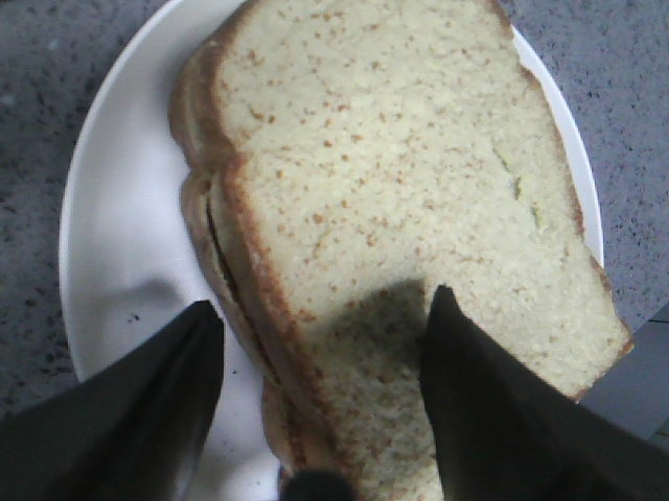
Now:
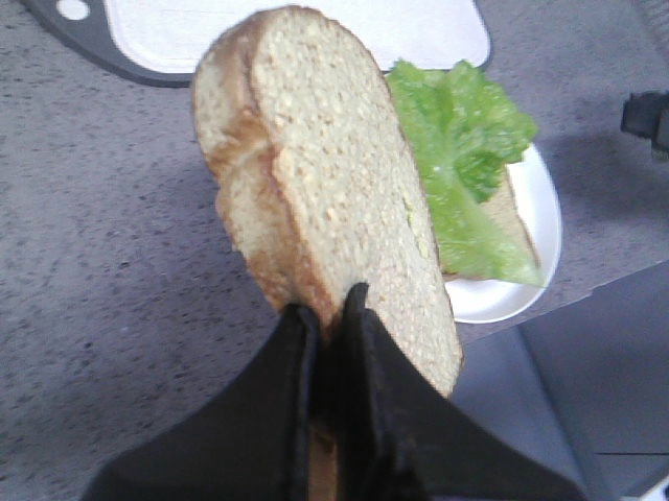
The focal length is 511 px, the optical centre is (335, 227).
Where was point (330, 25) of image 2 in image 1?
out of view
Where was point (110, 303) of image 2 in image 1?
out of view
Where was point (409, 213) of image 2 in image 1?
moved
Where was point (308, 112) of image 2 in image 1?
moved
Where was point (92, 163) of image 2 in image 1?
out of view
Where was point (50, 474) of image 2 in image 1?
out of view
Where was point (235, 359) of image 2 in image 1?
out of view
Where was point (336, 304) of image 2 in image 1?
moved
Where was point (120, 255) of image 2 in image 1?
out of view
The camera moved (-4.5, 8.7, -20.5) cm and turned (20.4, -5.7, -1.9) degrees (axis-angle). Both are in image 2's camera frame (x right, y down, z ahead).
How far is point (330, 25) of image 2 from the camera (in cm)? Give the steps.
Same point in image 1: out of view, so can't triangulate
Estimated depth ≈ 15.3 cm
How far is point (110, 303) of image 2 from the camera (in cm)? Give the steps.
Same point in image 1: out of view, so can't triangulate
Estimated depth ≈ 25.0 cm
